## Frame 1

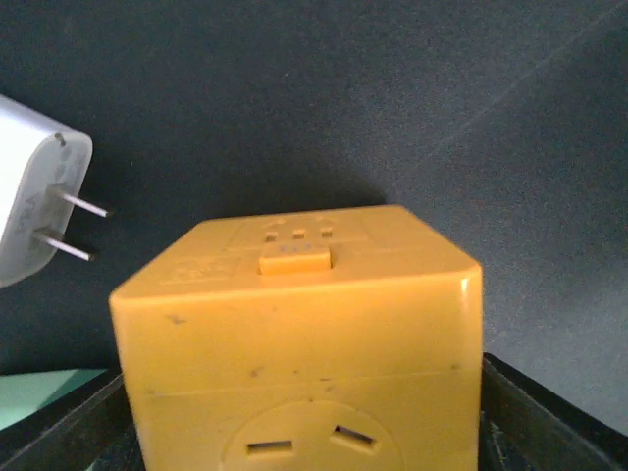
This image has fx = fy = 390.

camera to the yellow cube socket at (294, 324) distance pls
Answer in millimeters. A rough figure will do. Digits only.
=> 59
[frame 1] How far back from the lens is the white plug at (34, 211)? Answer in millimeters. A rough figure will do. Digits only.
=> 92
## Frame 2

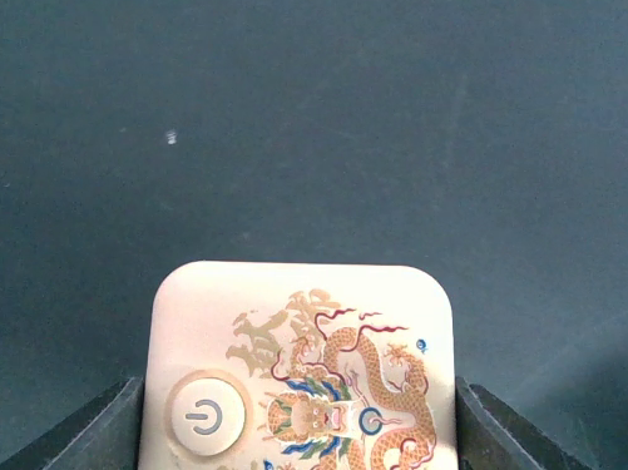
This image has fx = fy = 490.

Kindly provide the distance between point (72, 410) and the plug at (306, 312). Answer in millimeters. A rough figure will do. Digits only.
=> 106
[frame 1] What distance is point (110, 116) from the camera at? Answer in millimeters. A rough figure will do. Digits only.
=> 106
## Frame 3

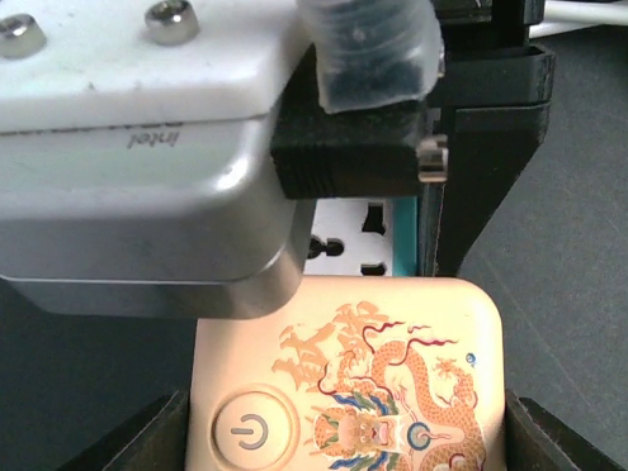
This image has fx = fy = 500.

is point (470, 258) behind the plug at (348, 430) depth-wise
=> yes
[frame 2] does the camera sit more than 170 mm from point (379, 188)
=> yes
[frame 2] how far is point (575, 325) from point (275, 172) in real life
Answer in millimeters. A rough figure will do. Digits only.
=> 186
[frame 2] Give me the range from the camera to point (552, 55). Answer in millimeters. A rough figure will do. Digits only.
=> 317
